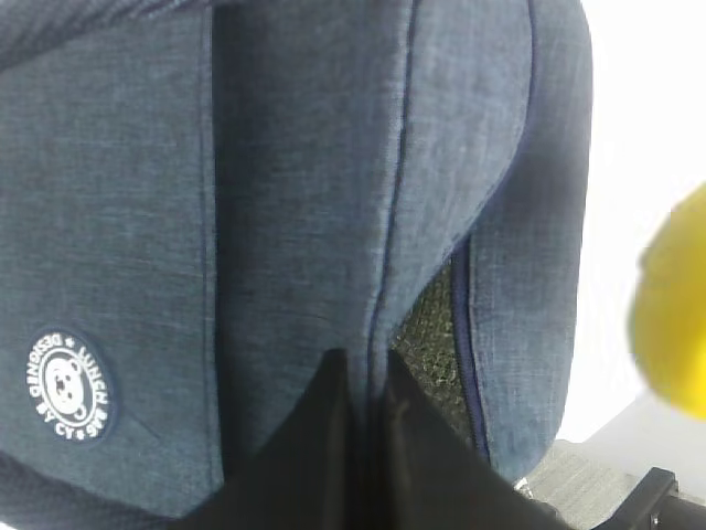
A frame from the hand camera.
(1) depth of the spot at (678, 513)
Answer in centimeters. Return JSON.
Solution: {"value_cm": 48.7}
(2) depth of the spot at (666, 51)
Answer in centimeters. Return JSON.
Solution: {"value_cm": 59.6}
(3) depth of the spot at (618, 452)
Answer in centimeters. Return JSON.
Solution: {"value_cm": 107.9}
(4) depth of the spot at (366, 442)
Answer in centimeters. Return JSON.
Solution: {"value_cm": 10.1}
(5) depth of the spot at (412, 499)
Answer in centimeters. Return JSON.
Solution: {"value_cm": 6.7}
